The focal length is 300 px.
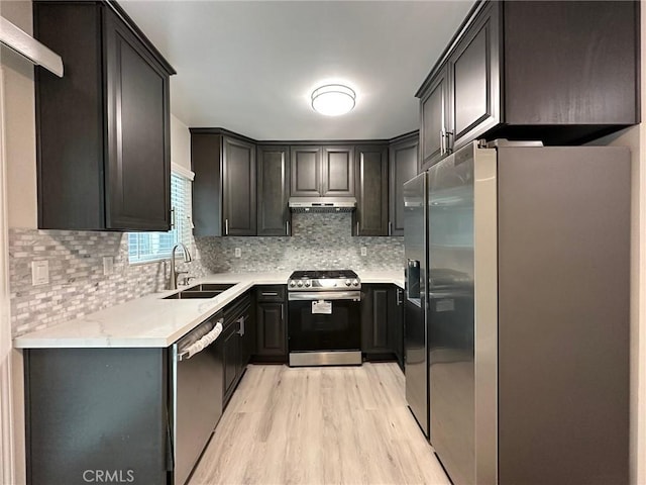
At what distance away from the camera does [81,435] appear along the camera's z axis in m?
1.32

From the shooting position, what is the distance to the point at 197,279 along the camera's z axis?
311 centimetres

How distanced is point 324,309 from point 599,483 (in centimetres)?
215

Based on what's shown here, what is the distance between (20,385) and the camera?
1.29m

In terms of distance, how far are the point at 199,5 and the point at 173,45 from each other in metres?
0.40

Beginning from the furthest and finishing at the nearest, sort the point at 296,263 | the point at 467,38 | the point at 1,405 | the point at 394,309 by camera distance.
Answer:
the point at 296,263 → the point at 394,309 → the point at 467,38 → the point at 1,405

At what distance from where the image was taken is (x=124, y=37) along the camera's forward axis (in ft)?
4.93

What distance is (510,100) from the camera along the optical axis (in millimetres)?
1292

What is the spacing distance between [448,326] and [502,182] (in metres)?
0.76

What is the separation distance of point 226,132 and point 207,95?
85 centimetres

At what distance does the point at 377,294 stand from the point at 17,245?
2726 millimetres

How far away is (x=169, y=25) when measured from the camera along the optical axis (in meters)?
1.53

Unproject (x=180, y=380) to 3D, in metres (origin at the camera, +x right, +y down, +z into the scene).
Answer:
(-0.68, 0.66, 1.42)

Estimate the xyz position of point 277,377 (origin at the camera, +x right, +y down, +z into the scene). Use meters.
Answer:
(-0.44, 1.30, 2.85)

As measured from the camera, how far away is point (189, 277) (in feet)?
9.22

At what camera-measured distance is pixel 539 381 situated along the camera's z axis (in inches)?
50.0

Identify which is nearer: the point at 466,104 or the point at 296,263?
the point at 466,104

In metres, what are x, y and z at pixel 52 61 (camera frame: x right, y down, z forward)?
(-1.20, -0.81, 1.32)

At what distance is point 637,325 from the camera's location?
1.27 m

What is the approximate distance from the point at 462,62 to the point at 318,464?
7.89 feet

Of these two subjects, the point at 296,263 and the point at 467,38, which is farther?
the point at 296,263

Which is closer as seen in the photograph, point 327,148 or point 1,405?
point 1,405

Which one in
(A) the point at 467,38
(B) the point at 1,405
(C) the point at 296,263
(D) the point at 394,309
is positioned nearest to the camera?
(B) the point at 1,405
